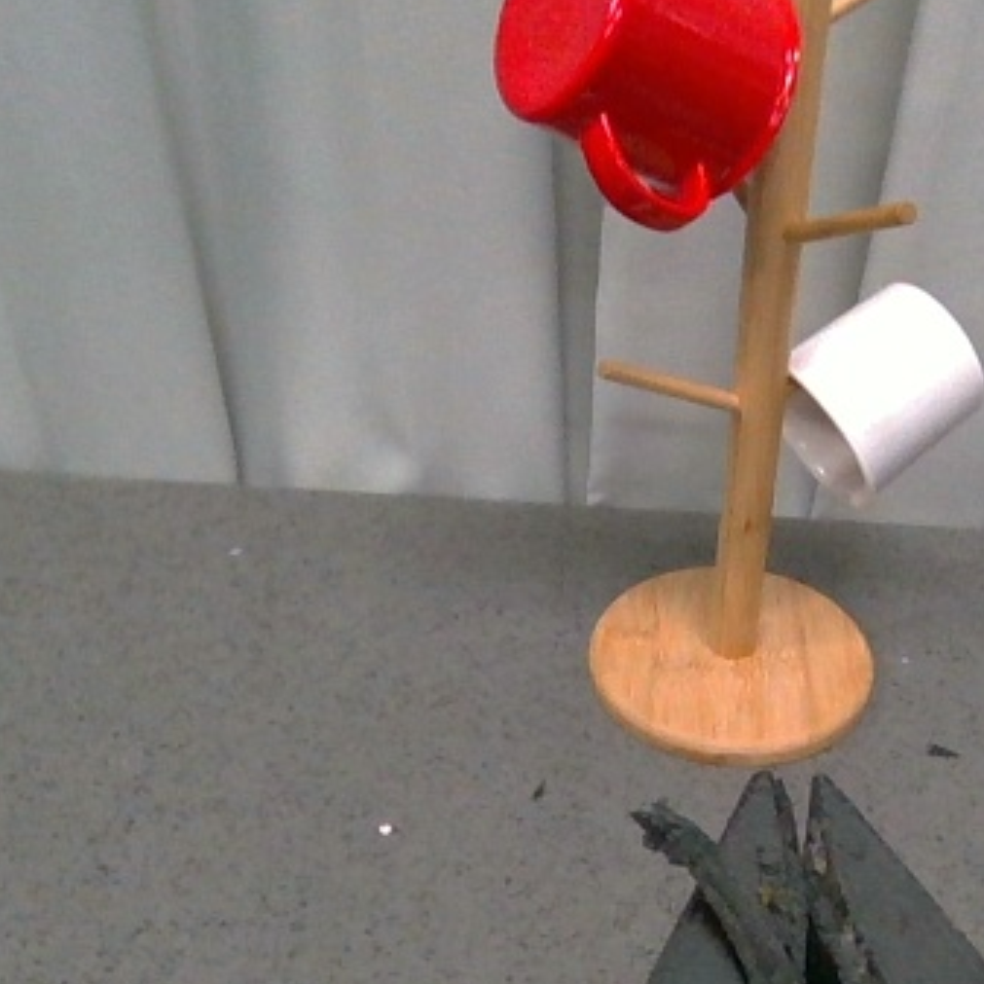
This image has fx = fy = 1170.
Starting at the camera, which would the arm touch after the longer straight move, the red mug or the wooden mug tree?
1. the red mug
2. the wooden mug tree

2.

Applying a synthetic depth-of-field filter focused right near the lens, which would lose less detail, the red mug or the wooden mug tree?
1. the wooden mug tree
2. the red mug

2.

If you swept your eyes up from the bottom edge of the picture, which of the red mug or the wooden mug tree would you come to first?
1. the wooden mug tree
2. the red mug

1.

